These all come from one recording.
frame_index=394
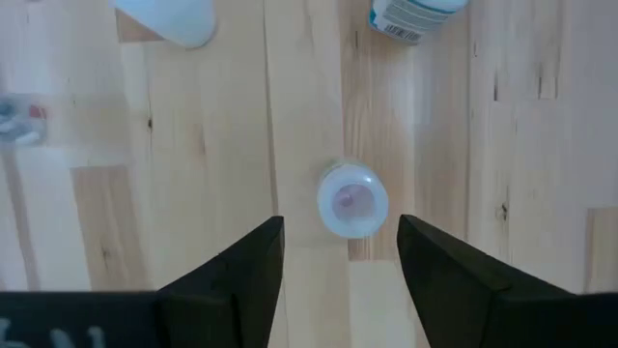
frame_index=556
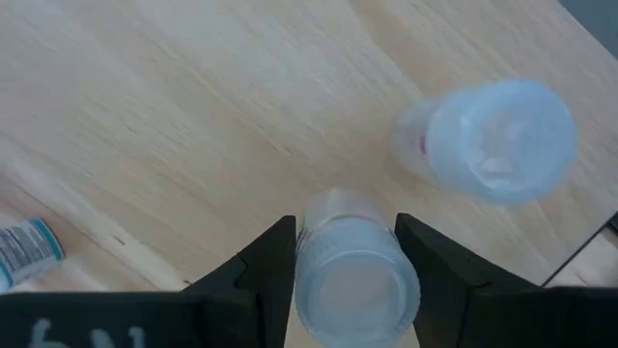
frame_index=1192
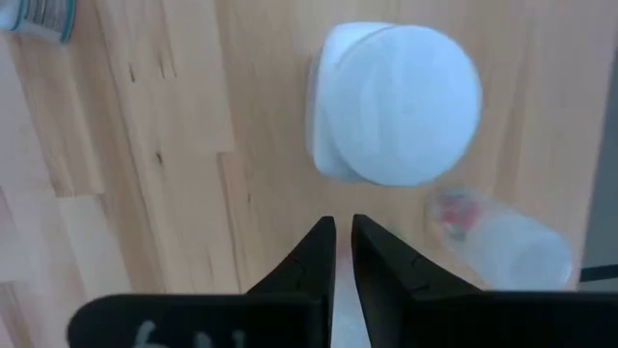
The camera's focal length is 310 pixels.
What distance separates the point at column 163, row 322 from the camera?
roughly 3.4 cm
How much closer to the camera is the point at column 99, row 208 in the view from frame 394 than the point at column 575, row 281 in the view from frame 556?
9.6 cm
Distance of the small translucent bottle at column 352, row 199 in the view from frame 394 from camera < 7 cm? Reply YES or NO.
NO
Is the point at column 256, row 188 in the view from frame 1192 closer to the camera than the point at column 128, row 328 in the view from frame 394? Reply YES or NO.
NO
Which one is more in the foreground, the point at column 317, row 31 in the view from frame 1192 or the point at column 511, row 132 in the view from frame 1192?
the point at column 317, row 31 in the view from frame 1192
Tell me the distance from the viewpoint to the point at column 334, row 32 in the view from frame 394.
roughly 18.3 cm
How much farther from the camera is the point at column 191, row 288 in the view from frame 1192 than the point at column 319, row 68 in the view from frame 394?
14.6 cm
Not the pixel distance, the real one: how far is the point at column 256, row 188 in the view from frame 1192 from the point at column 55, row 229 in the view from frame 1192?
roughly 19.8 cm
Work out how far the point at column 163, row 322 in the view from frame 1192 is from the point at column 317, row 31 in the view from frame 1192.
roughly 28.6 cm
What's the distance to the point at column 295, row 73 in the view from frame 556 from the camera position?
roughly 26.8 cm
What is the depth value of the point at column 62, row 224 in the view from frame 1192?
roughly 30.0 cm
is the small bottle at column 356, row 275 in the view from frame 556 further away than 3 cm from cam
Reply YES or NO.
YES
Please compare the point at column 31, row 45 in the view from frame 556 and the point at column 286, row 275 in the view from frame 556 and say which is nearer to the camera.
the point at column 286, row 275 in the view from frame 556
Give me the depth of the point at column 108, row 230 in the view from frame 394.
roughly 20.4 cm
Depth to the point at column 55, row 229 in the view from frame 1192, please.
roughly 30.0 cm
